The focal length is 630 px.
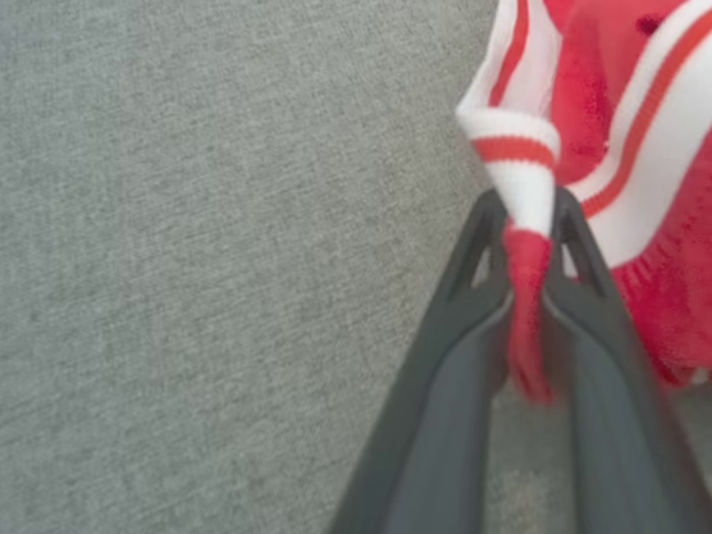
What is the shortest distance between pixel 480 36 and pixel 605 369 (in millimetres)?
128

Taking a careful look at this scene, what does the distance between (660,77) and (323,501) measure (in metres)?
0.096

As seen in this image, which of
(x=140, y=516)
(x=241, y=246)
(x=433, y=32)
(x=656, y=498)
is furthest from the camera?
(x=433, y=32)

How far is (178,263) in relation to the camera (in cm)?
15.3

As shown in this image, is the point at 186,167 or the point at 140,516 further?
the point at 186,167

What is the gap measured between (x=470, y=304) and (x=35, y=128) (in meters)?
0.148

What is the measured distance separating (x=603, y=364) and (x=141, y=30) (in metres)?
0.177

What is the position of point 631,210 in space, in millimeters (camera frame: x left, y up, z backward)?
(-45, 9, -96)

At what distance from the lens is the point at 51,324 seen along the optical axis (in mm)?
153

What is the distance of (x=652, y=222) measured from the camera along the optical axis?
9.3 centimetres

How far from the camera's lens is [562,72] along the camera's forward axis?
0.379 feet

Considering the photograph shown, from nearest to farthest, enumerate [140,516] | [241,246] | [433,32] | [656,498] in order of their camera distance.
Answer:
1. [656,498]
2. [140,516]
3. [241,246]
4. [433,32]

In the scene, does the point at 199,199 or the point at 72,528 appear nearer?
the point at 72,528

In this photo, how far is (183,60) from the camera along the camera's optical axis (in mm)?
185

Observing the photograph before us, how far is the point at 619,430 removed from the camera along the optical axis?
61mm

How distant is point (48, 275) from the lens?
6.24 inches

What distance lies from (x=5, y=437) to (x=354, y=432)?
0.225 ft

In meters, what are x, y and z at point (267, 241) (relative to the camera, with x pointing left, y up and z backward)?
(0.019, 0.006, -0.151)

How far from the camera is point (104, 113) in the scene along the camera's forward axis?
7.09 inches

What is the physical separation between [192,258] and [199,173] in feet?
0.078

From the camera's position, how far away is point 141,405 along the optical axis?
14.0 centimetres

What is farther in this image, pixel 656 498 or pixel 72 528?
pixel 72 528

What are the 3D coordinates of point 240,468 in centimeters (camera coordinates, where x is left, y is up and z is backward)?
(2.0, -3.7, -13.1)
